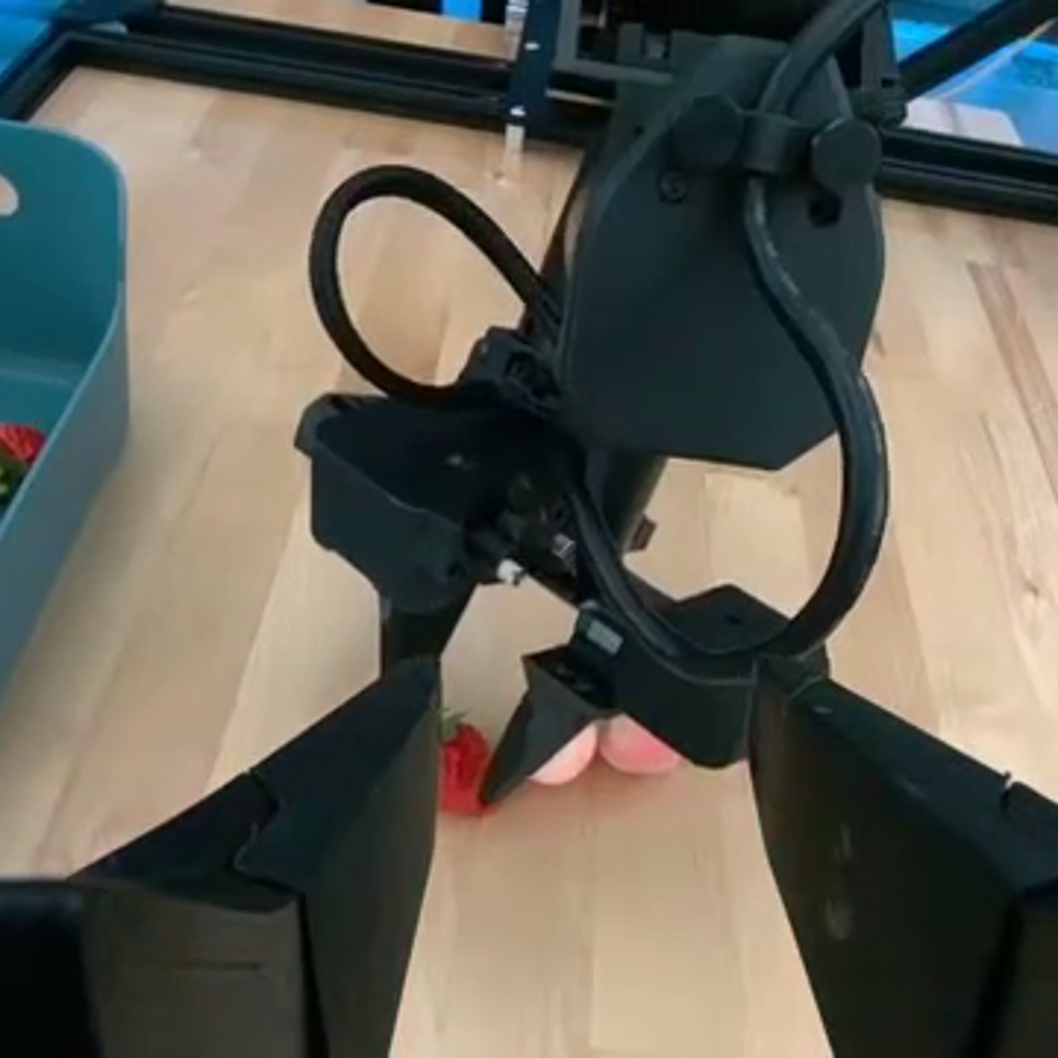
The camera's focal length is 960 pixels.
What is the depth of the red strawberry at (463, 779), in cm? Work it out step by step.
True size ≈ 3.1 cm
Endpoints: (462, 812), (466, 724)
Apparent size = √((466 − 462)² + (812 − 724)²) = 88 px
Depth = focal length × true size ÷ apparent size = 960 × 3.1 ÷ 88 = 33.8 cm
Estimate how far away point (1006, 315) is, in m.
0.60
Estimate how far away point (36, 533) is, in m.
0.34
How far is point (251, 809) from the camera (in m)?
0.07
